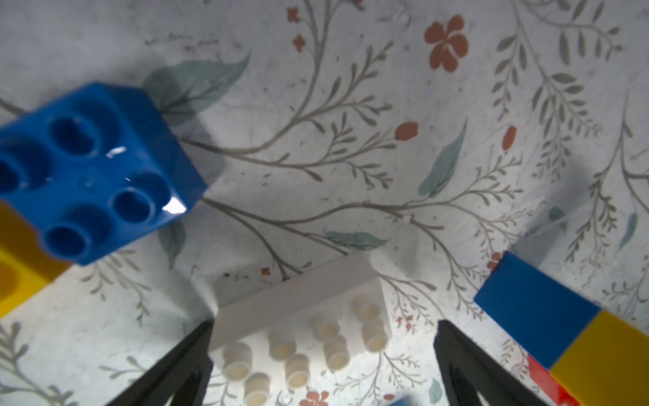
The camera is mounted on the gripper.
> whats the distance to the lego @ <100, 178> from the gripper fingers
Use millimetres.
about 87 millimetres
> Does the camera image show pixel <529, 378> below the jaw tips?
yes
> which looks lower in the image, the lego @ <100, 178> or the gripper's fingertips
the gripper's fingertips
